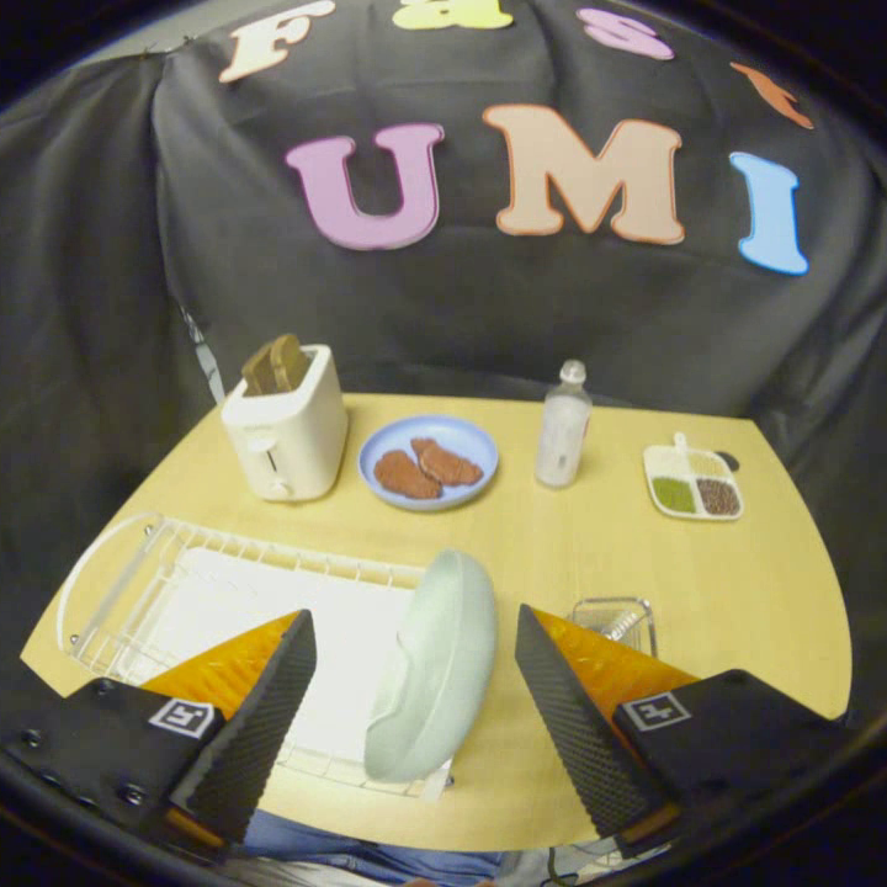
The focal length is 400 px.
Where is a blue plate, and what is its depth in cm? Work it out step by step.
Pixel: (461, 439)
Edges: (359, 463), (497, 463)
Size in the image = 497 - 359 = 138 px
Physical size ≈ 20.2 cm
Depth = focal length × physical size / size in the image = 400 × 20.2 / 138 = 58.6 cm
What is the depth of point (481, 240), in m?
0.636
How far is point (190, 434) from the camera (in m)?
0.691
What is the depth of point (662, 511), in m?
0.487
